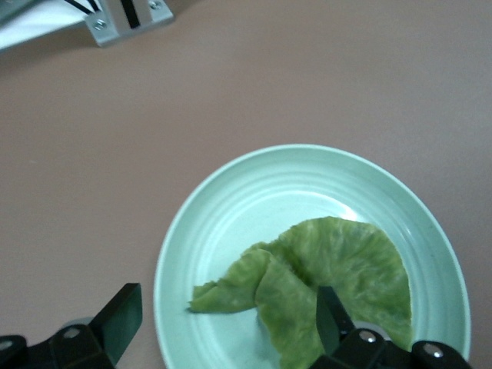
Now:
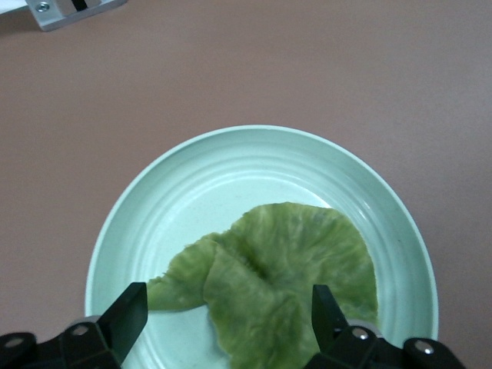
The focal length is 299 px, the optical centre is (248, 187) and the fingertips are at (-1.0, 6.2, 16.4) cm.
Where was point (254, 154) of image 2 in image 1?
[297, 170]
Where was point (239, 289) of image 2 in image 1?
[289, 295]
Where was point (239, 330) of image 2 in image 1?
[289, 331]
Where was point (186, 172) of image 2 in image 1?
[236, 185]
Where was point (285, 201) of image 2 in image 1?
[327, 215]
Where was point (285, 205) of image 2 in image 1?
[328, 219]
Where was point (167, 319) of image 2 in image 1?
[220, 319]
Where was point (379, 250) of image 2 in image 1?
[413, 263]
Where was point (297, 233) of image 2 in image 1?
[338, 245]
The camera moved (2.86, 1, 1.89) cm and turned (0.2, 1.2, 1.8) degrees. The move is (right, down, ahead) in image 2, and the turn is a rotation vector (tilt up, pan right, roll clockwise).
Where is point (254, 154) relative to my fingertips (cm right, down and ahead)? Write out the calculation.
Match in image 1: (297, 170)
Lens distortion: small
Without the rotation = (297, 170) rotated by (-0.2, -1.2, -1.8) degrees = (290, 170)
Disparity in x = 290 - 254 = 36 px
Pixels from centre = 290 - 248 = 42 px
Depth = (focal length * move right - pixels from centre * move ahead) / disparity = (299 * 2.86 - 42 * 1.89) / 36 = (855.14 - 79.38) / 36 = 775.76 / 36 = 21.5 cm
Right of the camera = (x - centre x) * depth / focal length = (254 - 248) * 21.5 / 299 = 0.4 cm
Down from the camera = (y - centre y) * depth / focal length = (154 - 187) * 21.5 / 299 = -2.4 cm
Offset = (right, down, depth) - fingertips = (0.4, -2.4, 21.5) - (-1.0, 6.2, 16.4) = (1.4, -8.6, 5.1) cm
Between the fingers? no
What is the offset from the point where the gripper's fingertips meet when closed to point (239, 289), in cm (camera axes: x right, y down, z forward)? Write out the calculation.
Match in image 1: (289, 295)
Lens distortion: small
Without the rotation = (289, 295) rotated by (-0.2, -1.2, -1.8) degrees = (286, 295)
Disparity in x = 286 - 239 = 47 px
Pixels from centre = 286 - 248 = 38 px
Depth = (focal length * move right - pixels from centre * move ahead) / disparity = (299 * 2.86 - 38 * 1.89) / 47 = (855.14 - 71.82) / 47 = 783.32 / 47 = 16.7 cm
Right of the camera = (x - centre x) * depth / focal length = (239 - 248) * 16.7 / 299 = -0.5 cm
Down from the camera = (y - centre y) * depth / focal length = (289 - 187) * 16.7 / 299 = 5.7 cm
Offset = (right, down, depth) - fingertips = (-0.5, 5.7, 16.7) - (-1.0, 6.2, 16.4) = (0.5, -0.5, 0.3) cm
Between the fingers? yes
